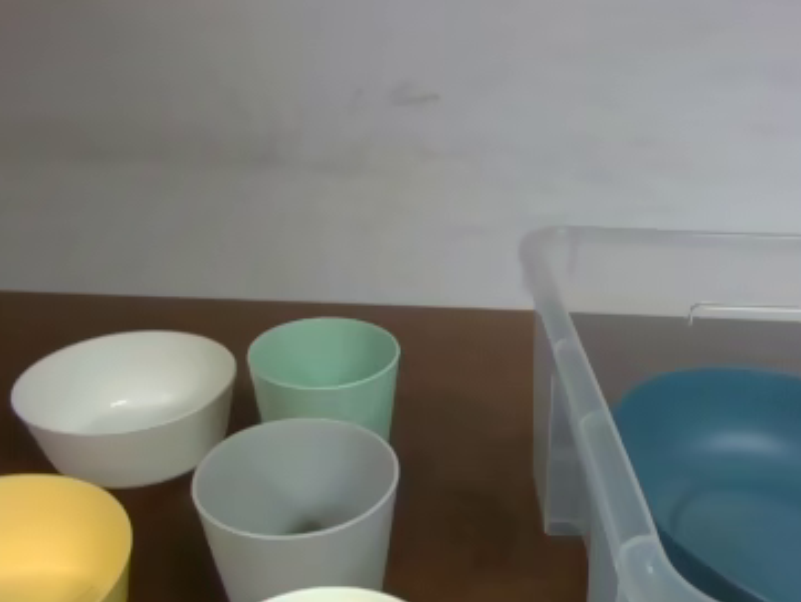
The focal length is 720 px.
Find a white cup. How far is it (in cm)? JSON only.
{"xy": [295, 479], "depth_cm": 31.2}
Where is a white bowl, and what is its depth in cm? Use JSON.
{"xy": [122, 399], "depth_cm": 45.2}
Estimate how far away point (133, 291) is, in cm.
64.0
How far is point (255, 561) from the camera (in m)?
0.249
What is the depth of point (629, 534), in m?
0.167
